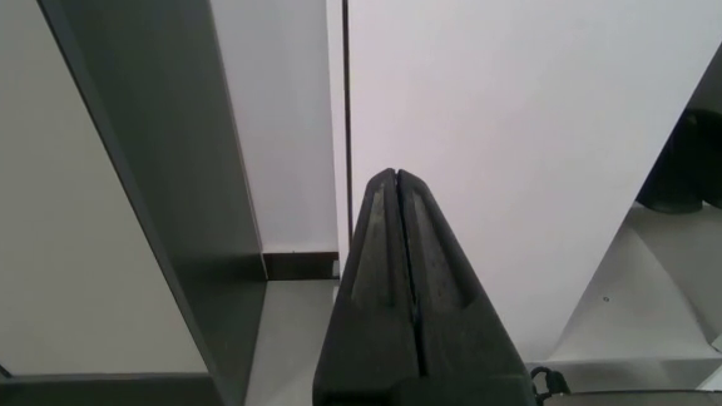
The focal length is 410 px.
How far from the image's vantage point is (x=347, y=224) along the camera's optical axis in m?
0.400

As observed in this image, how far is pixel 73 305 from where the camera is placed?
0.477m

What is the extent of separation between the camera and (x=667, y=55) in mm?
303

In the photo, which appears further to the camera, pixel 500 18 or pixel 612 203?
pixel 612 203

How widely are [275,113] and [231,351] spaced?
14.90 inches

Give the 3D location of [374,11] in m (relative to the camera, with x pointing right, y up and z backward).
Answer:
(0.009, 0.128, -0.276)

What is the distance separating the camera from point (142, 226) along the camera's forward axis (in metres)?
0.403

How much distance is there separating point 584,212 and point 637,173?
0.057 meters

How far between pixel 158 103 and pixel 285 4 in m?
0.248

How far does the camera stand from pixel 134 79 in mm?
368

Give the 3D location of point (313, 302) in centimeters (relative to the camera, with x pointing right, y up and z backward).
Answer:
(-9.9, -20.7, -86.2)

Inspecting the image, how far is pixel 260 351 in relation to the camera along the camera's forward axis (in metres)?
0.782

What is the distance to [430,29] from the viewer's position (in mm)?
284

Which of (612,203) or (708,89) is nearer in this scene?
(612,203)

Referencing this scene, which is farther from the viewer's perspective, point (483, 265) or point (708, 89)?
point (708, 89)

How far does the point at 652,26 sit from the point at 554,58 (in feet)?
0.224

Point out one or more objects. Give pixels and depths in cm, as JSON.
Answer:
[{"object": "black slippers", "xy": [703, 164], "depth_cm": 52.2}]

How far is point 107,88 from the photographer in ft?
1.077
